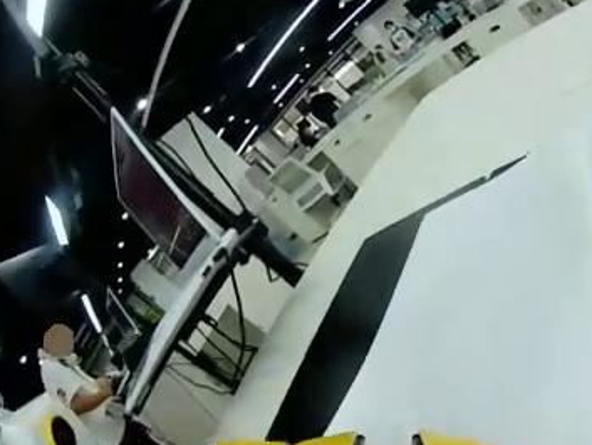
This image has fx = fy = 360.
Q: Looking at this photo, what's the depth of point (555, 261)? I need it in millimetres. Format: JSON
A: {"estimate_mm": 150}
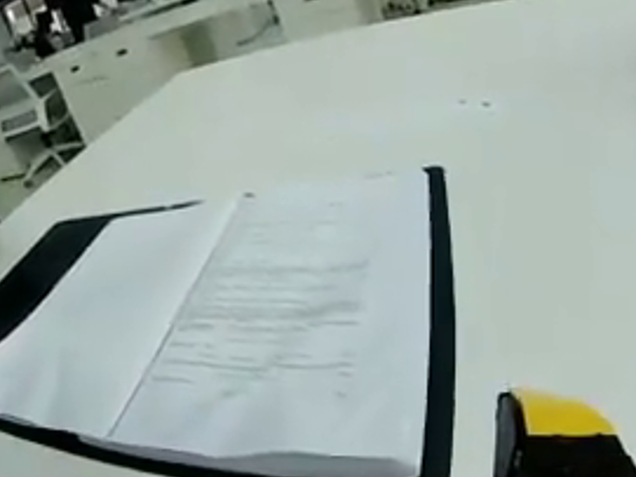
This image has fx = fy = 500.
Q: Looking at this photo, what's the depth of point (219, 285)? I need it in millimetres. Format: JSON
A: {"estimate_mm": 387}
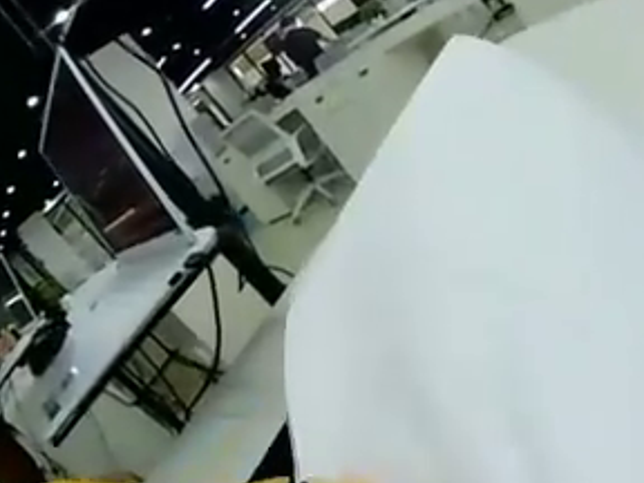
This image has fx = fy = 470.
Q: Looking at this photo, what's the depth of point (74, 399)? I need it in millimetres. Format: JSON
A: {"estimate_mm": 373}
